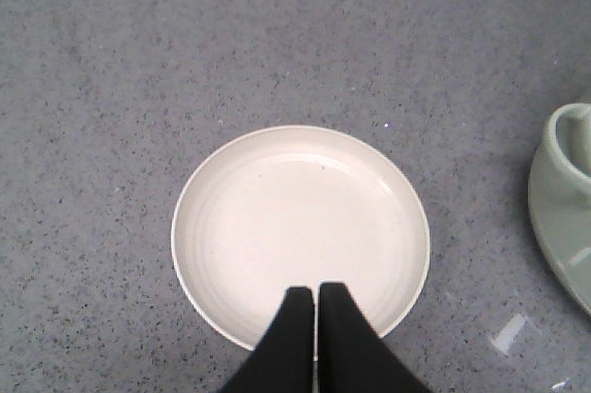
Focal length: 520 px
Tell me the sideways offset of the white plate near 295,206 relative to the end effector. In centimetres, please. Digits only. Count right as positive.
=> -1.0
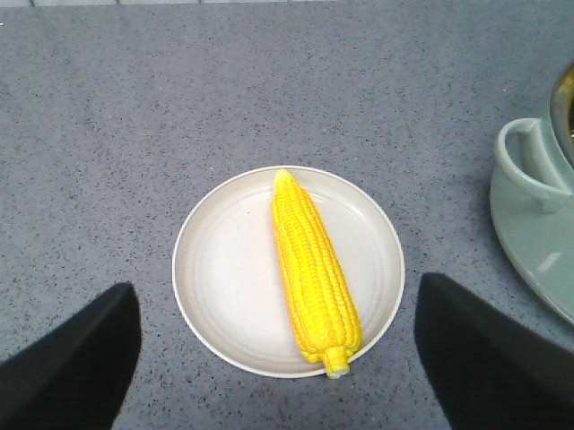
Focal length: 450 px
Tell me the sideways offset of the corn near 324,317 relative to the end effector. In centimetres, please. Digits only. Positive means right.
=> +3.6
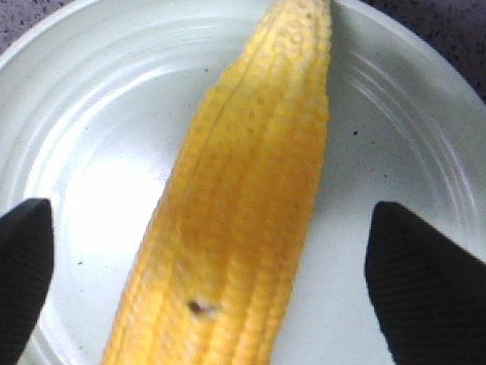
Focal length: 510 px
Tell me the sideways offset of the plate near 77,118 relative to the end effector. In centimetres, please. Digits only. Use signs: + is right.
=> -4.9
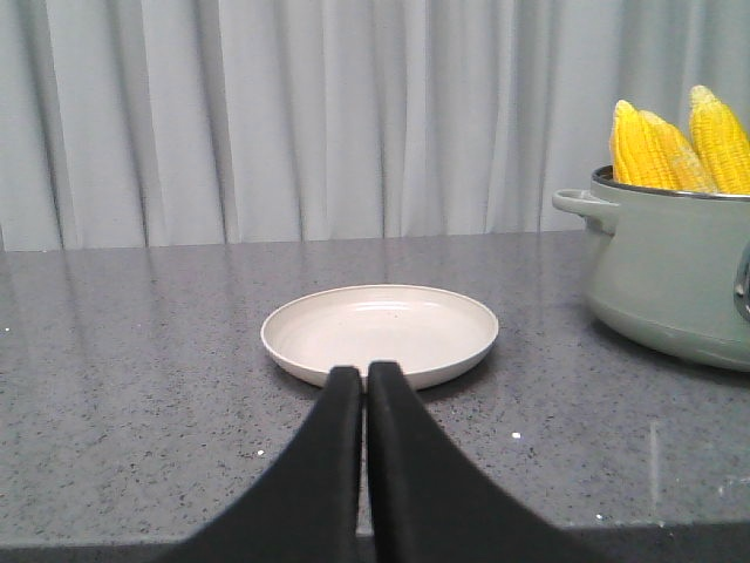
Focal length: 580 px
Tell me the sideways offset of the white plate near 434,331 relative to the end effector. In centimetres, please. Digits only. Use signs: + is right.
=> +6.9
